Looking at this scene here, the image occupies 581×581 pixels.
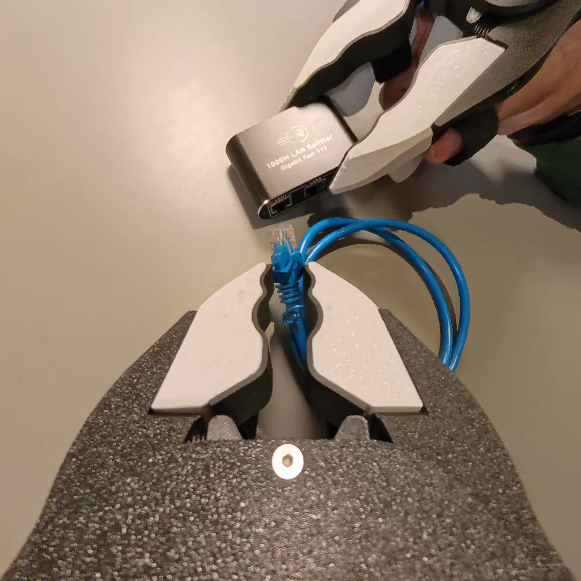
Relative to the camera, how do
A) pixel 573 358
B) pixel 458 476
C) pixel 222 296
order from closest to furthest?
pixel 458 476 < pixel 222 296 < pixel 573 358

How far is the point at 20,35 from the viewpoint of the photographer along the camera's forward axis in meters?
0.156

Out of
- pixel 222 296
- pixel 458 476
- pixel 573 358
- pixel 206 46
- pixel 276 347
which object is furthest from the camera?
pixel 573 358

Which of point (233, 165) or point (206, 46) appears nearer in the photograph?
point (233, 165)

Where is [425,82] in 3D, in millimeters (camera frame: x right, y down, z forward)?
(66, -102, 124)

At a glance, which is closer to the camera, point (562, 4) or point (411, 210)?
point (562, 4)

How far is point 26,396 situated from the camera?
0.378 ft

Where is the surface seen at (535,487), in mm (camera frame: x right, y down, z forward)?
(164, 131, 175)

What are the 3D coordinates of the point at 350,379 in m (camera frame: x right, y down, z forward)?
(0.016, 0.024, 0.070)

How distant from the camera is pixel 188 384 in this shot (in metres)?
0.068

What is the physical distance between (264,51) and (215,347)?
25.1cm

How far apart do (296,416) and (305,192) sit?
0.133 m

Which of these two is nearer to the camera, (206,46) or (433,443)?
(433,443)

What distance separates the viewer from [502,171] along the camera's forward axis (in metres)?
0.257

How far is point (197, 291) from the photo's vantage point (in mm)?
147

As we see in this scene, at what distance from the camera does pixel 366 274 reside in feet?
0.596

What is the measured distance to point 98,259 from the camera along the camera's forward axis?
0.450ft

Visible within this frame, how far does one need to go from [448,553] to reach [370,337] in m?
0.050

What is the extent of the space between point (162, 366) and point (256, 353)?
1.04 inches

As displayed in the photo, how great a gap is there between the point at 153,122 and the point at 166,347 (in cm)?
16.3

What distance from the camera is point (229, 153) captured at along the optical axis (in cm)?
15.9

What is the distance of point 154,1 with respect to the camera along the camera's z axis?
0.627ft

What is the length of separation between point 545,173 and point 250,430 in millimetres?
349
